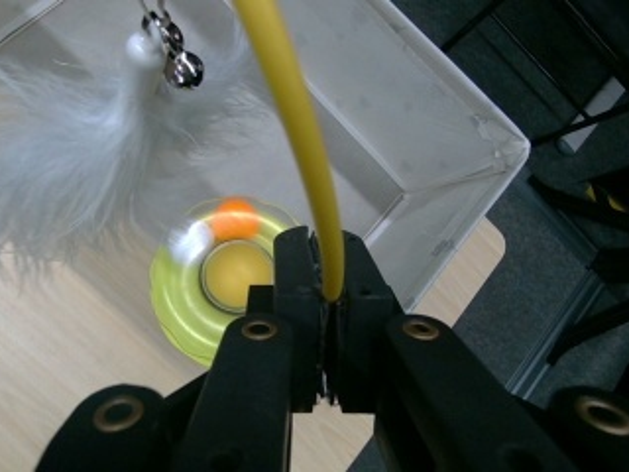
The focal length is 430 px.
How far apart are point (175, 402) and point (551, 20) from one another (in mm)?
1819

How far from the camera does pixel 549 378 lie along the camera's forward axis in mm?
1334

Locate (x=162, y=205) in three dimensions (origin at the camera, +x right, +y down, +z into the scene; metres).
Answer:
(-0.172, -0.034, 0.468)

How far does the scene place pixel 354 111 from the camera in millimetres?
522

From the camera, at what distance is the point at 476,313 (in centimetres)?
128.9

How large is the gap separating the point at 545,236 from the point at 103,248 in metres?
1.333

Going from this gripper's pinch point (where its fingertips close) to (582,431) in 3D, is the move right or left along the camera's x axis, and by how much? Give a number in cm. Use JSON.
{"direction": "right", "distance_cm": 3.5}

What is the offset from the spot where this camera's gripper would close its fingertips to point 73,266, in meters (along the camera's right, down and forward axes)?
(-0.256, 0.026, 0.322)

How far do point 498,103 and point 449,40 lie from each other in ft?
0.835

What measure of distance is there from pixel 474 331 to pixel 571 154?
0.687 metres

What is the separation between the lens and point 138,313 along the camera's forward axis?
1.474ft

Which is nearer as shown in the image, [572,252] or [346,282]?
[346,282]

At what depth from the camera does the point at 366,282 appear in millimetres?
86

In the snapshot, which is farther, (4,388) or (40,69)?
(40,69)

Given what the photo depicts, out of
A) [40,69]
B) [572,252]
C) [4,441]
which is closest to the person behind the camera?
[4,441]

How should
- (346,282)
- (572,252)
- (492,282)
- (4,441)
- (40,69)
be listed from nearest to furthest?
(346,282) < (4,441) < (40,69) < (492,282) < (572,252)

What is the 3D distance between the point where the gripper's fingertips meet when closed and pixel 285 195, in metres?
0.406

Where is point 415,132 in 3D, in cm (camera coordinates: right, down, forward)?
(10.9, -11.2, 47.6)

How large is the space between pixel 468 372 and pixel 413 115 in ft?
1.415

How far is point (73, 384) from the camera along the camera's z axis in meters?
0.421

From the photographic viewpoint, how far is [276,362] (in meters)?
0.066

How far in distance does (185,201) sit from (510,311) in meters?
1.143

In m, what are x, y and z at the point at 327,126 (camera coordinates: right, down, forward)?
(0.015, -0.136, 0.537)

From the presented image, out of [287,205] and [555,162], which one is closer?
[287,205]

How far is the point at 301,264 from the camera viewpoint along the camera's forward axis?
95 mm

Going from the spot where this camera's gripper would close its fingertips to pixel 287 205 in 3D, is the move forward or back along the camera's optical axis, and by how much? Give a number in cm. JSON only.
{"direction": "forward", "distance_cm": 40.0}

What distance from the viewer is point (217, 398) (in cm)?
5.7
